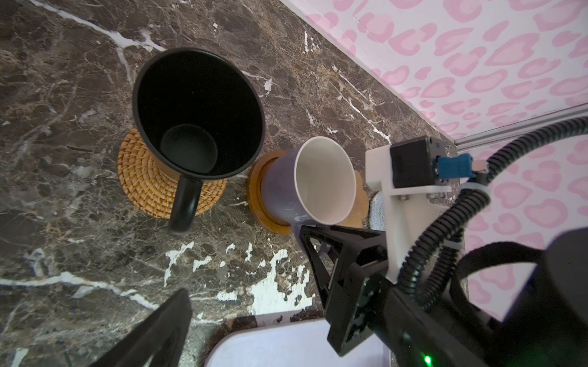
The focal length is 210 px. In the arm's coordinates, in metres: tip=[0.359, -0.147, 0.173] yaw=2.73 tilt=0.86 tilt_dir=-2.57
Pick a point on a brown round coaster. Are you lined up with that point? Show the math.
Brown round coaster: pixel (266, 219)
Spot straight below the gripper: (203, 260)
Error right in the picture: about 0.069 m
Error up in the picture: about 0.042 m
Picture right, in the arm's axes = (cos(yaw), sin(yaw)) = (cos(2.73), sin(2.73)) = (-0.916, 0.400)
Picture up, in the arm's axes = (-sin(yaw), cos(yaw)) = (-0.400, -0.916)
Move = error right * picture right + error up * picture up = 0.069 * (-0.916, 0.400) + 0.042 * (-0.400, -0.916) = (-0.080, -0.011) m
New position = tip + move = (0.359, -0.147) + (-0.080, -0.011) = (0.279, -0.158) m
Distance to move = sqrt((-0.080)^2 + (-0.011)^2) = 0.081 m
Lined up (within 0.02 m)? 0.081 >= 0.02, so no
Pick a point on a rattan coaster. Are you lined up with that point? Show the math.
Rattan coaster: pixel (149, 189)
Spot straight below the gripper: (203, 260)
Error right in the picture: about -0.058 m
Error up in the picture: about 0.067 m
Picture right, in the arm's axes = (cos(yaw), sin(yaw)) = (cos(2.73), sin(2.73)) = (-0.916, 0.400)
Picture up, in the arm's axes = (-sin(yaw), cos(yaw)) = (-0.400, -0.916)
Move = error right * picture right + error up * picture up = -0.058 * (-0.916, 0.400) + 0.067 * (-0.400, -0.916) = (0.026, -0.085) m
New position = tip + move = (0.359, -0.147) + (0.026, -0.085) = (0.385, -0.232) m
Distance to move = sqrt(0.026^2 + (-0.085)^2) = 0.089 m
Lined up (within 0.02 m)? 0.089 >= 0.02, so no
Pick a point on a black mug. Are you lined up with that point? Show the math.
Black mug: pixel (197, 105)
Spot straight below the gripper: (203, 260)
Error right in the picture: about -0.029 m
Error up in the picture: about 0.141 m
Picture right, in the arm's axes = (cos(yaw), sin(yaw)) = (cos(2.73), sin(2.73)) = (-0.916, 0.400)
Picture up, in the arm's axes = (-sin(yaw), cos(yaw)) = (-0.400, -0.916)
Move = error right * picture right + error up * picture up = -0.029 * (-0.916, 0.400) + 0.141 * (-0.400, -0.916) = (-0.030, -0.141) m
New position = tip + move = (0.359, -0.147) + (-0.030, -0.141) = (0.329, -0.288) m
Distance to move = sqrt((-0.030)^2 + (-0.141)^2) = 0.144 m
Lined up (within 0.02 m)? 0.144 >= 0.02, so no
